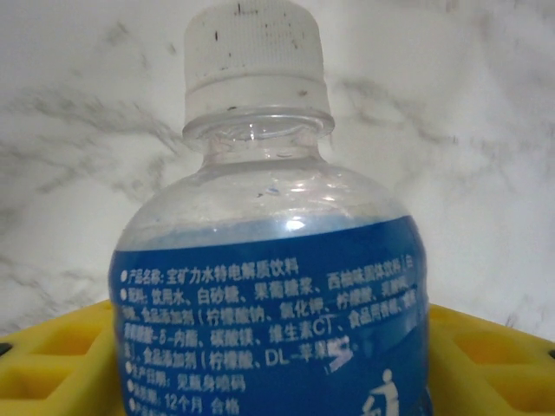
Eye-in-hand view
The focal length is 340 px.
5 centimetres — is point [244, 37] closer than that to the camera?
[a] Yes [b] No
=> [b] No
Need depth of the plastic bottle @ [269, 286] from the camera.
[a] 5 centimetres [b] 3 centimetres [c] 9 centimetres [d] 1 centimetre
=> [a] 5 centimetres
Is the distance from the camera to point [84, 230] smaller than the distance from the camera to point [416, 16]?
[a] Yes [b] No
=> [a] Yes
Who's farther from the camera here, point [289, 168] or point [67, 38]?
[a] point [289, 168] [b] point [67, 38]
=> [b] point [67, 38]
